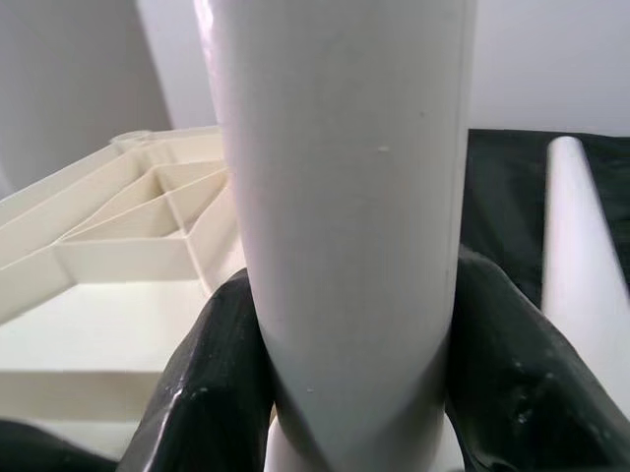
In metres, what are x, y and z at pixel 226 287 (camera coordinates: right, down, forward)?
(-0.016, 0.010, 0.072)

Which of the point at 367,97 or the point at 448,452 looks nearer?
the point at 367,97

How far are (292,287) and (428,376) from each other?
0.090 ft

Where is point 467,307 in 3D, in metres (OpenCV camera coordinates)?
(0.024, 0.012, 0.064)

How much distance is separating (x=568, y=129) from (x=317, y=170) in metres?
0.488

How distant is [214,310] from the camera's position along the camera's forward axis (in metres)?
0.068

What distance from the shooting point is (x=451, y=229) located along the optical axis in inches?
2.34

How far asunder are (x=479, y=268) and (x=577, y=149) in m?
0.445

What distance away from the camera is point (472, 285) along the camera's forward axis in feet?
0.218

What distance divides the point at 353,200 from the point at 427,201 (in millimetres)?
11

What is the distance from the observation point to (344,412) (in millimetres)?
65

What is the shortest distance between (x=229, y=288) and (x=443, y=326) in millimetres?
37

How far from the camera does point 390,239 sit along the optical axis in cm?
5.5

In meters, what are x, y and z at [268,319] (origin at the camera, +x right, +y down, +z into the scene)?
(-0.008, 0.014, 0.063)

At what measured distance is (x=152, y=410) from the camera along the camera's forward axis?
0.058 meters

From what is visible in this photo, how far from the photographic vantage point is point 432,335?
6.3 cm

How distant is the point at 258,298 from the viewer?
0.063m

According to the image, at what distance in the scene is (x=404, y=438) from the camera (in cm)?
6.6
